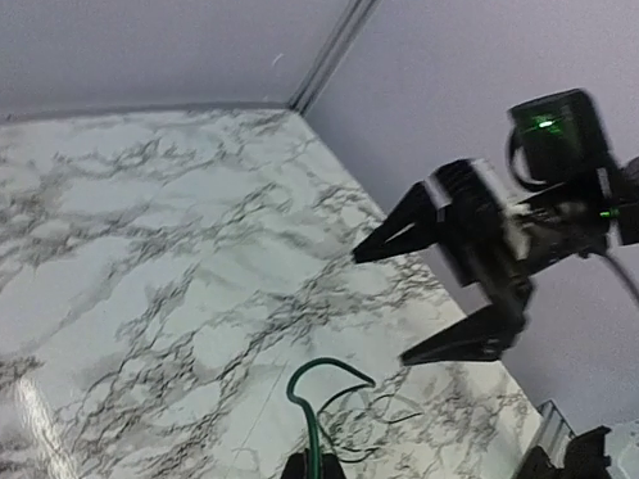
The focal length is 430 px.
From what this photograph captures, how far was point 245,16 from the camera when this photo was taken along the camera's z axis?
58.9cm

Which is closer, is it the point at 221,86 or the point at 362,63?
the point at 221,86

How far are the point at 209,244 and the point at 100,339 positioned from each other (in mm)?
177

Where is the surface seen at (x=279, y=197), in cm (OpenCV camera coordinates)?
(-5.7, -6.0, 60.7)

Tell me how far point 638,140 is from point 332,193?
18.53 inches

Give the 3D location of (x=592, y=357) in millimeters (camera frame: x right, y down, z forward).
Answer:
(430, 183, 573)

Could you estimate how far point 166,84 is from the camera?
0.601 metres

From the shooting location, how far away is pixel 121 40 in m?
0.487

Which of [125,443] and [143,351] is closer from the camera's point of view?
[125,443]

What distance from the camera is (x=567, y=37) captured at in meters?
0.509

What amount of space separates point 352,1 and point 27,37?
536 mm

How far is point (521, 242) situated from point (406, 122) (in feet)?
1.588

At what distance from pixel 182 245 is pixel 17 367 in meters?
0.225

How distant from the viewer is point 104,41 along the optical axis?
471 mm

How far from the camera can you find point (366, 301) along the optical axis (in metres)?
0.555

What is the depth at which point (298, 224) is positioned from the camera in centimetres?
58.8

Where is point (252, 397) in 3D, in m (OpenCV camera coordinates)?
(-0.063, 0.149, 0.388)

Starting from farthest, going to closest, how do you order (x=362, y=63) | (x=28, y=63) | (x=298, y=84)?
(x=298, y=84)
(x=362, y=63)
(x=28, y=63)

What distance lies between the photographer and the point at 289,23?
65.8cm

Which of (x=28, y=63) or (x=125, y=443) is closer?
(x=125, y=443)

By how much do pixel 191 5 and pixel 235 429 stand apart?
20.55 inches

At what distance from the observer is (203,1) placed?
1.707ft

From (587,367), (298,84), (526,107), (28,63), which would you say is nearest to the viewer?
(526,107)
